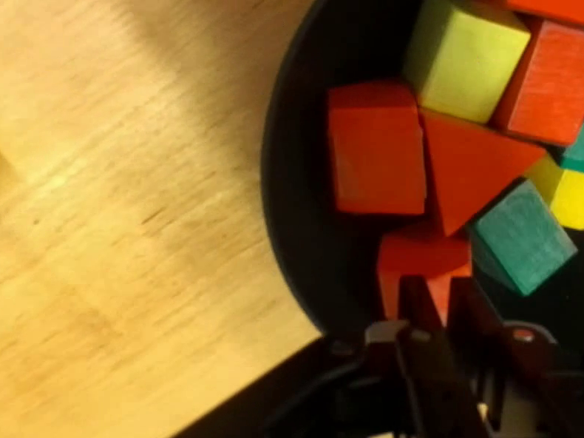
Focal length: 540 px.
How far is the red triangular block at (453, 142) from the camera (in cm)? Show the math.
True size ~ 3.7 cm
Edges: (428, 112), (497, 195)
Size in pixels = sqrt((497 - 428)**2 + (195 - 112)**2) = 108 px
Depth = focal length * true size / size in pixels = 540 * 3.7 / 108 = 18.5 cm
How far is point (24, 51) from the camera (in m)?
0.203
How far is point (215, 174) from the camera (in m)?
0.228
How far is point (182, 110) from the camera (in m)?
0.217
